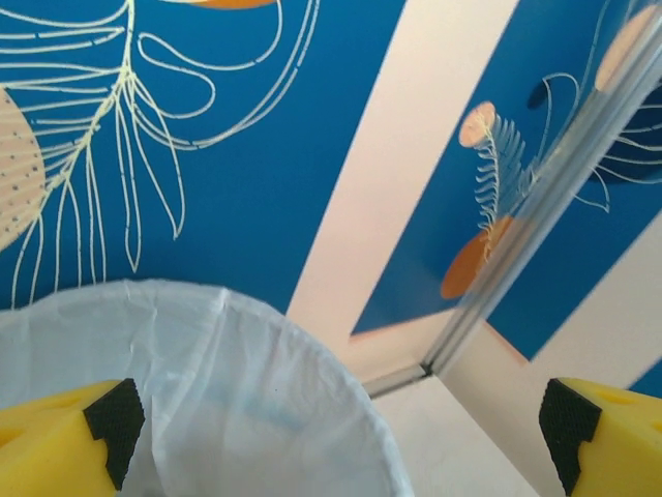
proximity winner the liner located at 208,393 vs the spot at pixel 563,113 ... The liner located at 208,393
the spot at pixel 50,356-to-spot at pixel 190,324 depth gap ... 2.0 inches
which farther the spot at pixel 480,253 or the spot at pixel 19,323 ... The spot at pixel 480,253
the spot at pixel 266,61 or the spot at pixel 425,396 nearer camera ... The spot at pixel 266,61
